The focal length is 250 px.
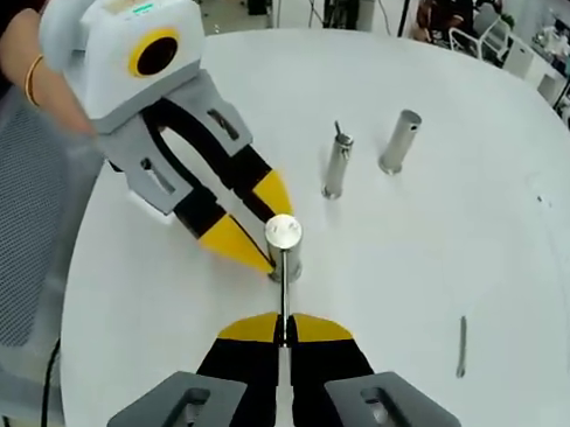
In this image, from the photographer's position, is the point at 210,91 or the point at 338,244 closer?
the point at 210,91

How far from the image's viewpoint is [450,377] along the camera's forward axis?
0.132 m

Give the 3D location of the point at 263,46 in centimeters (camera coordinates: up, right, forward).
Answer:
(31.2, -3.7, 38.5)

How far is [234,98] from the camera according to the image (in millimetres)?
292

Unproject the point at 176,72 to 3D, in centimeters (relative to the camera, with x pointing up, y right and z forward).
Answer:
(7.7, -5.8, 11.0)

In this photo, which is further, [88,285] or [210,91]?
[88,285]

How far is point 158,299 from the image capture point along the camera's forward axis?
168 mm

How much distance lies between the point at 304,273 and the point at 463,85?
48.2 centimetres

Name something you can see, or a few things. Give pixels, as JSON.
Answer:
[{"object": "cotter pin", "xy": [283, 287]}]

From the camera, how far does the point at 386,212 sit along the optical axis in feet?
0.680

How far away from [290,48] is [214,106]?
1.101ft

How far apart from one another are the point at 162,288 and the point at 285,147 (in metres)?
0.176

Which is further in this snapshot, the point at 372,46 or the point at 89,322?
the point at 372,46

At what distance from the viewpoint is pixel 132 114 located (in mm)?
111

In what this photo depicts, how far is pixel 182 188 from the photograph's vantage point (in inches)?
4.99

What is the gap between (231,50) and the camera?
37.8 cm

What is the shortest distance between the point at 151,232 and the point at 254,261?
0.378ft

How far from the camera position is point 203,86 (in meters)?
0.138
